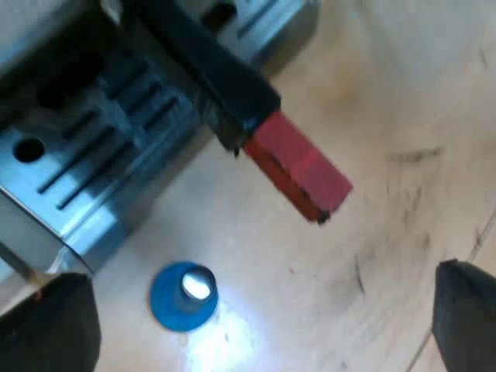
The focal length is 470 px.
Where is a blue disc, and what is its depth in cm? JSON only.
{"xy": [184, 296], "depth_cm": 28.9}
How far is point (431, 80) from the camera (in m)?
0.487
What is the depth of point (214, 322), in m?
0.354
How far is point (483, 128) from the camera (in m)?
0.483
